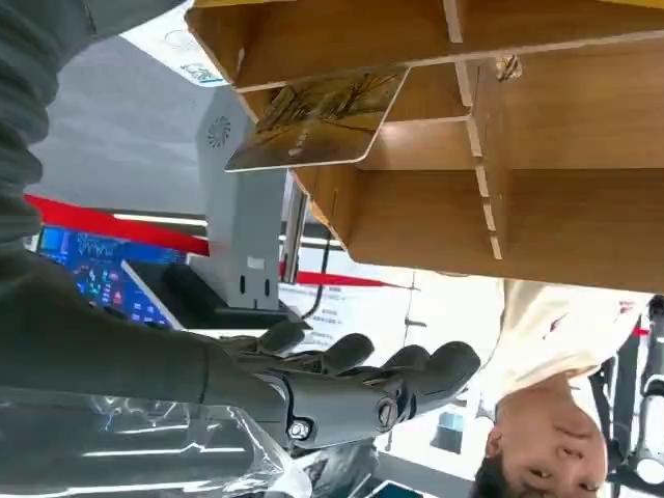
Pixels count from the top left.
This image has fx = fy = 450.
the spot at (233, 248) depth from viewpoint	116.9 centimetres
range the spot at (230, 277) to the spot at (131, 300)	601.6 centimetres
estimated depth of the spot at (648, 470)	149.2 centimetres
the spot at (515, 377) depth from viewpoint	77.1 centimetres
